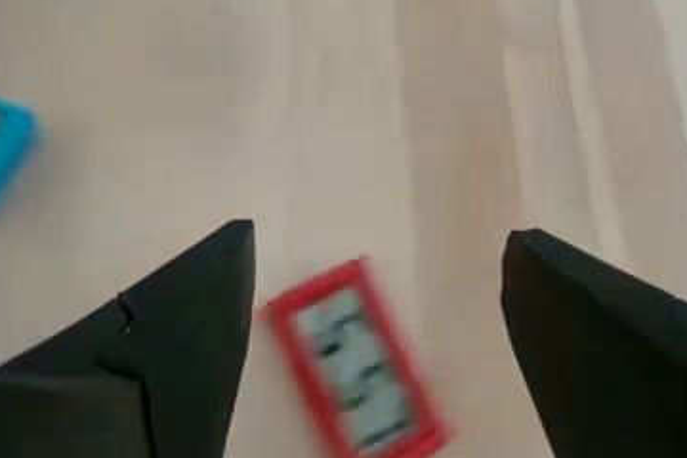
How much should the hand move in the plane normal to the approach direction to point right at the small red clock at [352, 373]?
0.1 inches to the left; 3.1 inches down
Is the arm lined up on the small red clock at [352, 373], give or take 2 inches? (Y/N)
N
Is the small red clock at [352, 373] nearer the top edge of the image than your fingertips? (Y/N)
N
